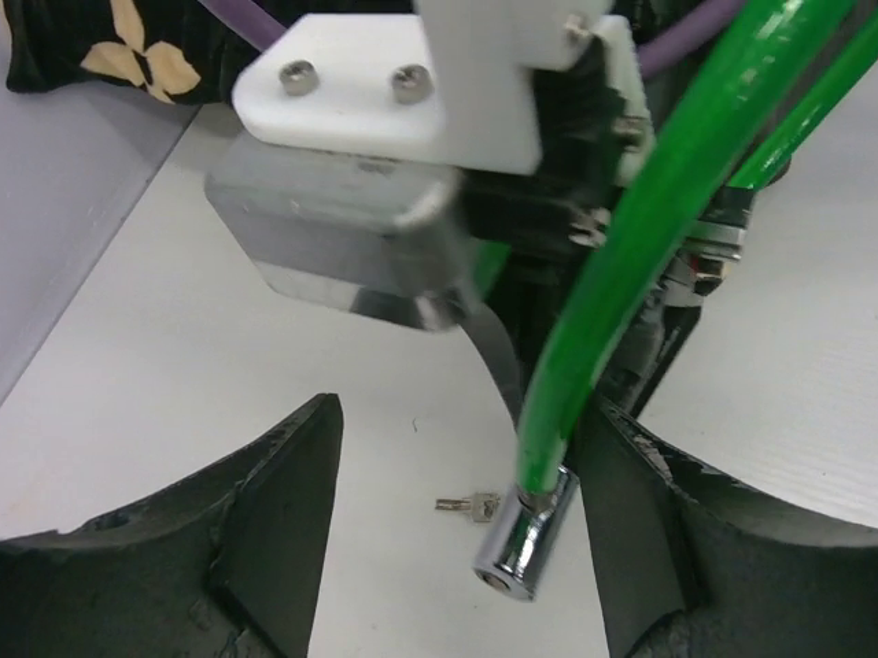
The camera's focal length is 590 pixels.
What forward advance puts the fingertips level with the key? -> 6.7 centimetres
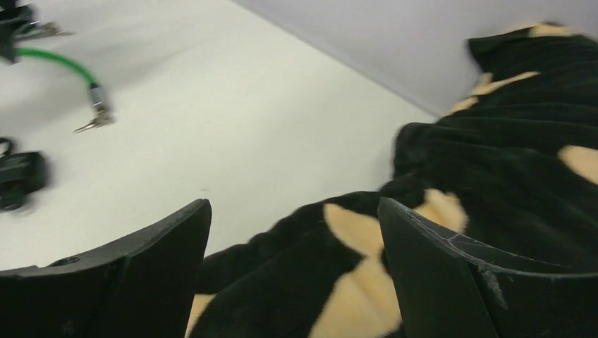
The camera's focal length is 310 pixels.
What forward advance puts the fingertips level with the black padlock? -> 14.9 centimetres
